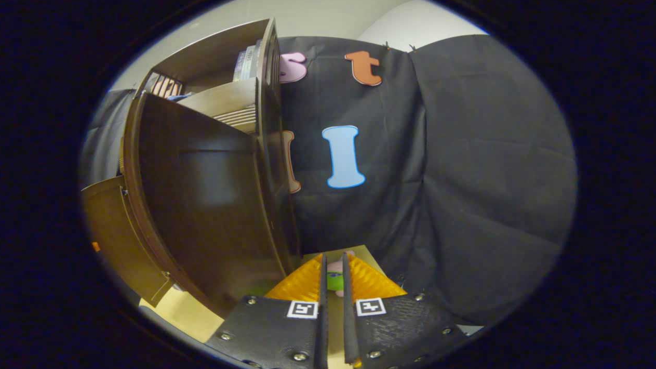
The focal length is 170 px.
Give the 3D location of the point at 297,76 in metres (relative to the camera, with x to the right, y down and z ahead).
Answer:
(-0.137, -0.542, 0.583)

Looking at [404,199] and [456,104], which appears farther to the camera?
[404,199]

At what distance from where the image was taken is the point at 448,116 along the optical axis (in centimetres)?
56.1

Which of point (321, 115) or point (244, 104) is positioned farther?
point (321, 115)

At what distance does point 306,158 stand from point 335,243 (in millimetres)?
475

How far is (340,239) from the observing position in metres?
0.77

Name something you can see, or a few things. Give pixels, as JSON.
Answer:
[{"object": "pale floor", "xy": [189, 313]}]

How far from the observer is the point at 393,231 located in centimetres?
82.7

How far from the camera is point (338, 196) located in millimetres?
716

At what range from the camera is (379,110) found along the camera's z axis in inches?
27.09

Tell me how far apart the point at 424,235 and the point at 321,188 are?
2.287 feet

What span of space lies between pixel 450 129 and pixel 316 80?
2.152 ft

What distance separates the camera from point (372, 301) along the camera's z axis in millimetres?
64

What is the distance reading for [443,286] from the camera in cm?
63.5

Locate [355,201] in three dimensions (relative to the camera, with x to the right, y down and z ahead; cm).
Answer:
(12.2, 8.9, 73.9)

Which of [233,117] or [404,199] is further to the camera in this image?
[404,199]

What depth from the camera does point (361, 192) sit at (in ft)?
2.42

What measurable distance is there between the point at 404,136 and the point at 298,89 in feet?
1.79
